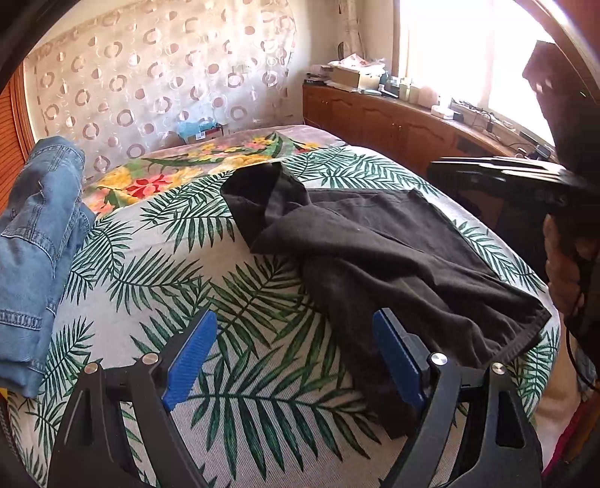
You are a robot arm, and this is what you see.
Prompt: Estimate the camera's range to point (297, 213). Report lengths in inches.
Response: about 7.3 inches

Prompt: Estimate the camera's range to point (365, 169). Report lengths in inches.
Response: about 13.2 inches

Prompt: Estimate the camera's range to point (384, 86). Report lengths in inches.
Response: about 52.0 inches

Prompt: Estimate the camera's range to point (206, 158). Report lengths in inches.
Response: about 39.0 inches

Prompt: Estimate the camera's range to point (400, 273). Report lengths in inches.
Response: about 5.9 inches

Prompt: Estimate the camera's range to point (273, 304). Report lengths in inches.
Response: about 6.8 inches

